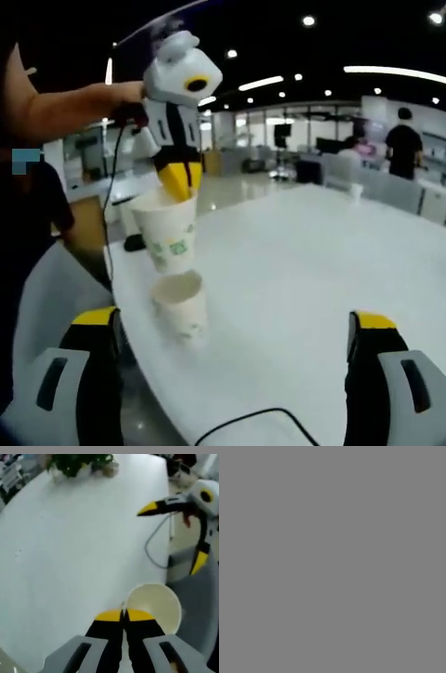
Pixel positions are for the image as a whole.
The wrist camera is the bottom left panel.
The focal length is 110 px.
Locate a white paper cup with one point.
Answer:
(152,605)

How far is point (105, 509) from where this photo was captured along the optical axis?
461mm

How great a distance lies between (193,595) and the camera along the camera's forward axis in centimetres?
28.5

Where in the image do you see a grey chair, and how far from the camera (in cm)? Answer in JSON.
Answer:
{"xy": [194, 595], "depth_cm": 27.8}

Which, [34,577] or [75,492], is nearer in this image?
[34,577]

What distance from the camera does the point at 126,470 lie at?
0.638m

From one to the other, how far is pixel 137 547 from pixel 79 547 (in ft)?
0.674

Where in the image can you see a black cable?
[146, 547]

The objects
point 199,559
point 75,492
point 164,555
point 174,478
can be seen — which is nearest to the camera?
point 199,559

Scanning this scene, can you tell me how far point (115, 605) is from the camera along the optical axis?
32.2 centimetres

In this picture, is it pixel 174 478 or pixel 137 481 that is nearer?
pixel 137 481

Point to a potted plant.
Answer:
(79, 454)

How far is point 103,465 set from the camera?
0.497 meters

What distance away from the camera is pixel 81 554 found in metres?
0.382

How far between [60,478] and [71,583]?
2.575 ft

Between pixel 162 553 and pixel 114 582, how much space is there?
0.207 m

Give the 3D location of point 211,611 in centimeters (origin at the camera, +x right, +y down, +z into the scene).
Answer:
(27.7, 13.7, 19.2)

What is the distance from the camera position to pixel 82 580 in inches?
13.76

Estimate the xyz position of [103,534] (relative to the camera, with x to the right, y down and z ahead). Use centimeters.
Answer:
(-2.5, -10.6, 41.0)

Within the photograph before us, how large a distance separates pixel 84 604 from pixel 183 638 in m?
0.326

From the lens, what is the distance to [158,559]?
37.4 centimetres
